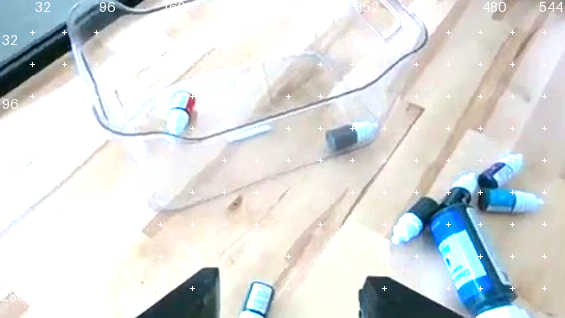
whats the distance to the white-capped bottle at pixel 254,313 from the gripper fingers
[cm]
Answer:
19.8
